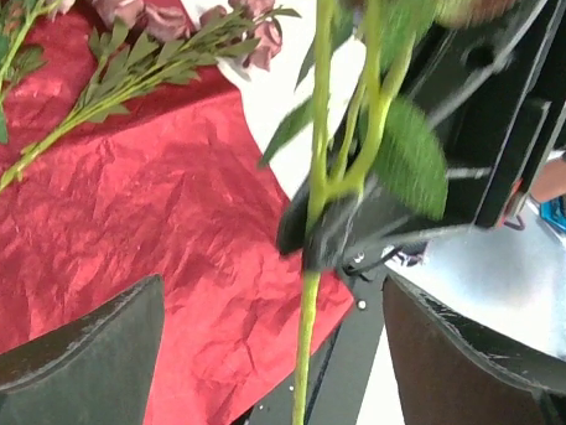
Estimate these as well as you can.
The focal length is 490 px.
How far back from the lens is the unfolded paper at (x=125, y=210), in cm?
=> Approx. 41.9 cm.
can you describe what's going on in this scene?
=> a black gripper is holding a green plant stem upright in front of the camera. behind it there's a crinkled red sheet with more leafy stems and dusty pink flowers lying at the top left. a white surface shows on the right, and two dark rounded shapes stick in from the bottom corners.
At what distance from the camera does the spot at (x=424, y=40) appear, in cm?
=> Approx. 15.4 cm.
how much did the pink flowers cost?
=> can't tell from the photo
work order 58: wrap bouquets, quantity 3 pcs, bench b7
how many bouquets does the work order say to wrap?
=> 3 pcs
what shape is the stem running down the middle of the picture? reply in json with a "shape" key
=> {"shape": "long and thin"}
